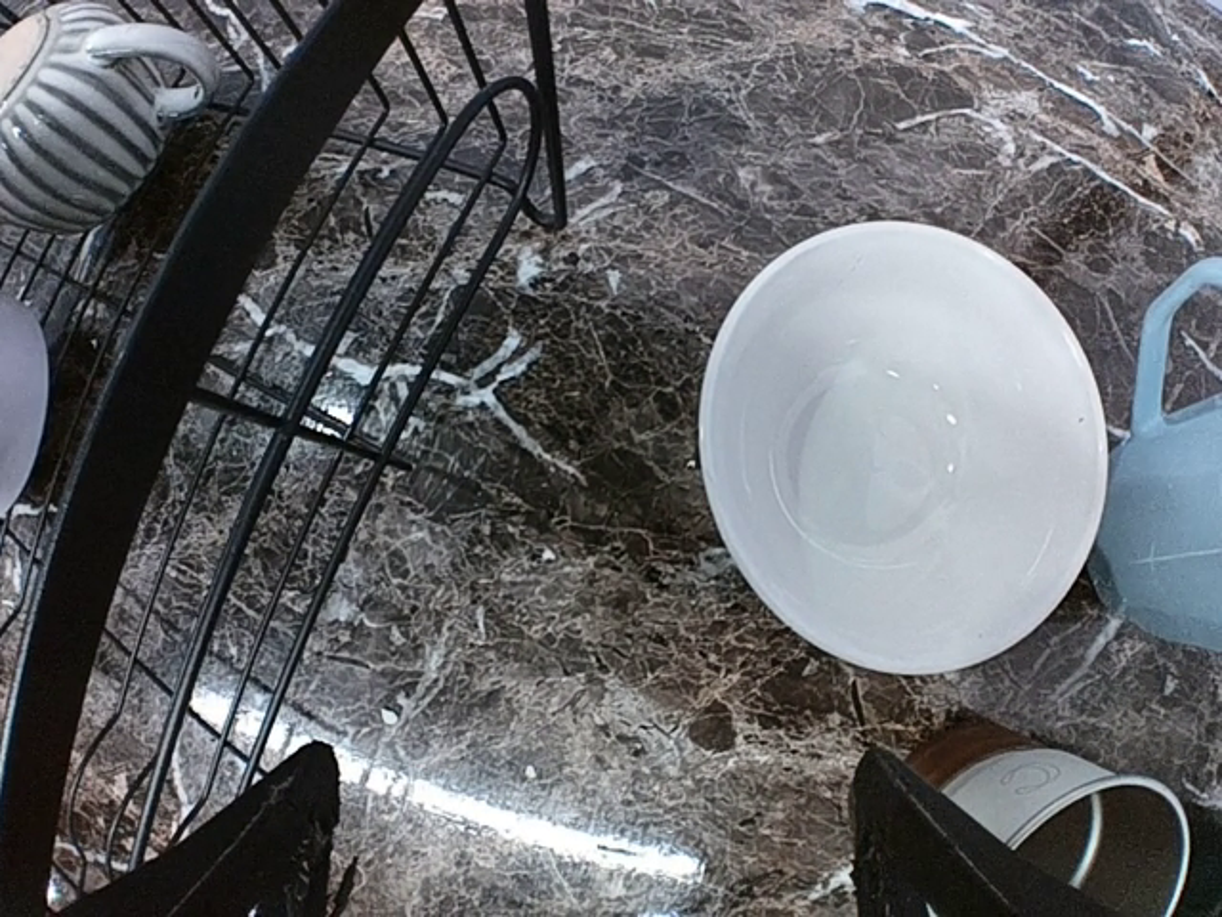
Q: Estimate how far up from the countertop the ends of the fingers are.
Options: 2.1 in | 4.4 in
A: 4.4 in
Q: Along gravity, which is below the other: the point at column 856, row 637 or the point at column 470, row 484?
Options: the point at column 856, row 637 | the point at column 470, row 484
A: the point at column 470, row 484
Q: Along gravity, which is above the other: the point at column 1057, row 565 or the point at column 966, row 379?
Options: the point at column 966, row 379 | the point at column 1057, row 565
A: the point at column 1057, row 565
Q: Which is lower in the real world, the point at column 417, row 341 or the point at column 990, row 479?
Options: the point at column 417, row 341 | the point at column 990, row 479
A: the point at column 417, row 341
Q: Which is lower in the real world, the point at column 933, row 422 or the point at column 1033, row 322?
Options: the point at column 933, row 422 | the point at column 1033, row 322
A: the point at column 933, row 422
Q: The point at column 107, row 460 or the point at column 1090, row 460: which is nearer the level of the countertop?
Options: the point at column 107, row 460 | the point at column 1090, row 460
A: the point at column 1090, row 460
